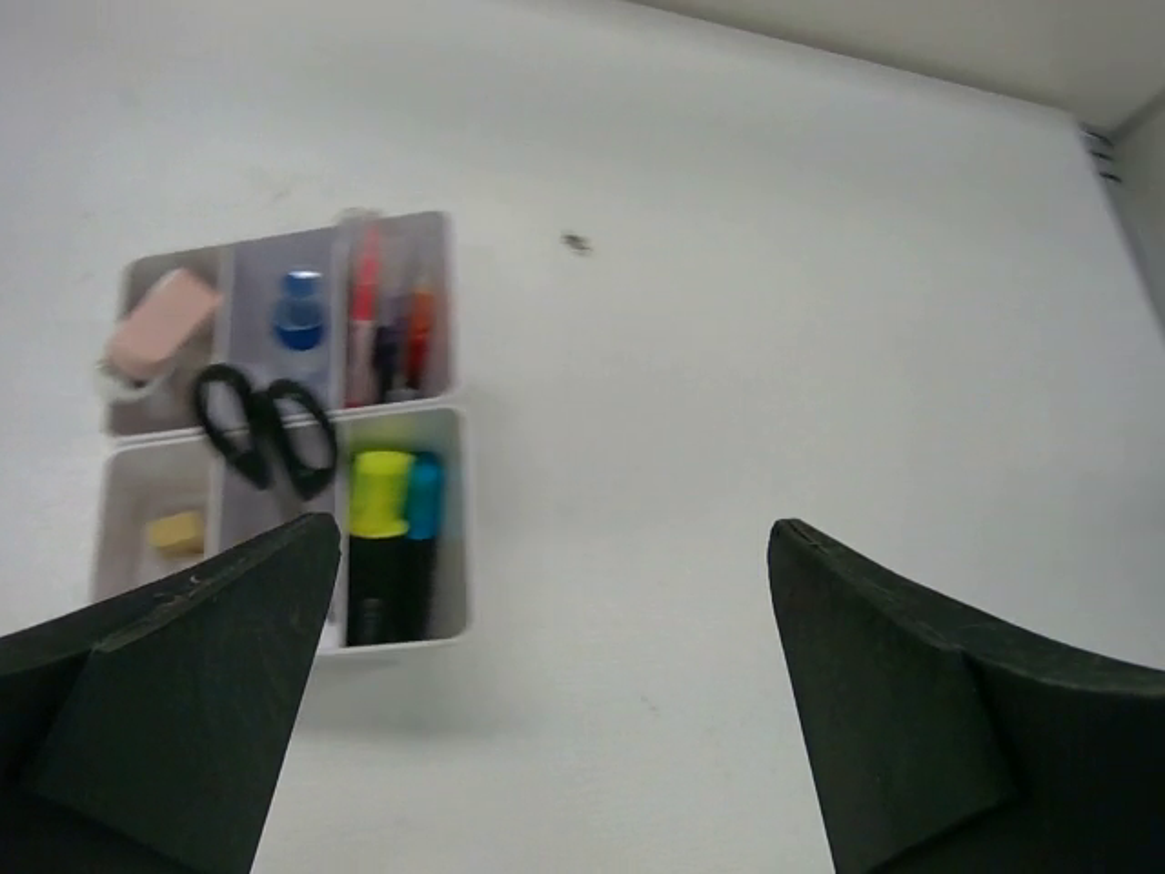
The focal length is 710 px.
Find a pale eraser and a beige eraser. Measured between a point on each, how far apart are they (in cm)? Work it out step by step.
Pale eraser: at (179, 304), depth ≈ 30.2 cm
Beige eraser: at (175, 536), depth ≈ 34.1 cm
Gap across the image ≈ 10.6 cm
Depth gap = 34.1 − 30.2 = 3.9 cm
Total distance = √(gap across the image² + depth gap²) = √(10.6² + 3.9²) = 11.3 cm
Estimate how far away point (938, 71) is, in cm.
71.5
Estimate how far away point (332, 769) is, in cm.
34.8
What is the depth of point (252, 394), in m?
0.271
